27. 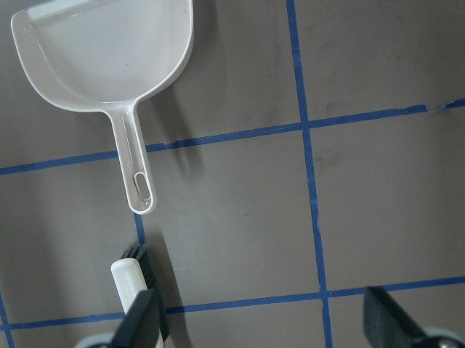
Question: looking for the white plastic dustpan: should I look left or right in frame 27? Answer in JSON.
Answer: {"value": "left"}

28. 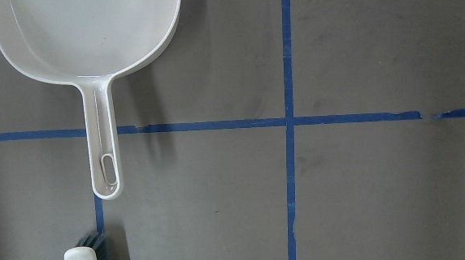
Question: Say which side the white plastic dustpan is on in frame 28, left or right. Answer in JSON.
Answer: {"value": "left"}

